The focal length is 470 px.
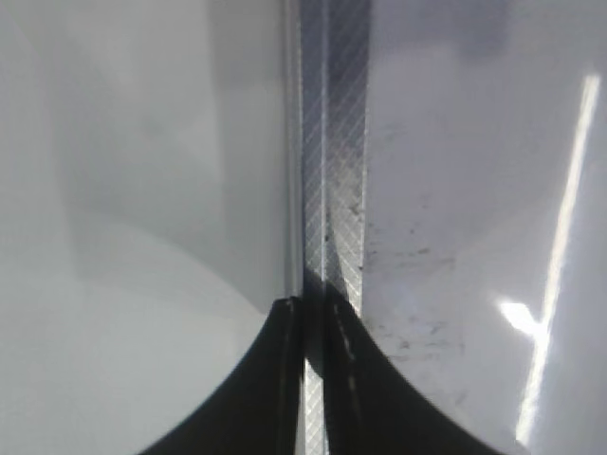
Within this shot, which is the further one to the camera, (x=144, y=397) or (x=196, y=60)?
(x=144, y=397)

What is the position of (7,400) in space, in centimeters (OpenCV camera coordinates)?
(-7.5, 4.7, 11.8)

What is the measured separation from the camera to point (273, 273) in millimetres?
120

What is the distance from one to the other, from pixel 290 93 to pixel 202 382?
0.08m

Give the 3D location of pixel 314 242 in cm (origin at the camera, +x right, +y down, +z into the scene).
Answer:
(0.2, 0.7, 10.6)

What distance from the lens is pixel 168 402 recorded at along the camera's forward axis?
128mm

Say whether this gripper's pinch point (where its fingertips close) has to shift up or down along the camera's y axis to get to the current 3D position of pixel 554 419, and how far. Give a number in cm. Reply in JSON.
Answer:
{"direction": "down", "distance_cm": 3.8}

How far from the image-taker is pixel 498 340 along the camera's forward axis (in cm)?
14.0

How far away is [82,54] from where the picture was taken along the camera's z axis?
93 millimetres

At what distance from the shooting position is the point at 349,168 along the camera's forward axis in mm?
103

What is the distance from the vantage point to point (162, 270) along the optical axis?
0.11 meters

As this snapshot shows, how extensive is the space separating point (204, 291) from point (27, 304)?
4.0 centimetres

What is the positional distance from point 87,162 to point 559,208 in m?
0.12

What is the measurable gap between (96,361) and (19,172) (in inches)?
2.01

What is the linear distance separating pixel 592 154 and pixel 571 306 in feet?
0.15

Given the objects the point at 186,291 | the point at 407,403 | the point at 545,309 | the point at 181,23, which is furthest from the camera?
the point at 545,309

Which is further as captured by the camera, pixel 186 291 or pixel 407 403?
pixel 186 291

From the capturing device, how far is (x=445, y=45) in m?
0.10

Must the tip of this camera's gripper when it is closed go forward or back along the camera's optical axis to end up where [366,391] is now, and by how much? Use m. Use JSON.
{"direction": "back", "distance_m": 0.044}

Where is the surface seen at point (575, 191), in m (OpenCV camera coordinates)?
(0.070, -0.005, 0.122)

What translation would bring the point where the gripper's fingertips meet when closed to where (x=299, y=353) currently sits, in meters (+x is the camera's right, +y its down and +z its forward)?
(-0.003, -0.005, -0.030)

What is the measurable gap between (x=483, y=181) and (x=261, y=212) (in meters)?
0.06

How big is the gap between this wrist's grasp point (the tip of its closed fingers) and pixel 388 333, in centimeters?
2.2

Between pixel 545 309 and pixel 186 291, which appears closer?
pixel 186 291

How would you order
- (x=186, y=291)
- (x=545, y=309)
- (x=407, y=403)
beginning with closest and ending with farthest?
1. (x=407, y=403)
2. (x=186, y=291)
3. (x=545, y=309)

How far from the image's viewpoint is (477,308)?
0.13 m

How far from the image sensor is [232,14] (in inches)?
3.76
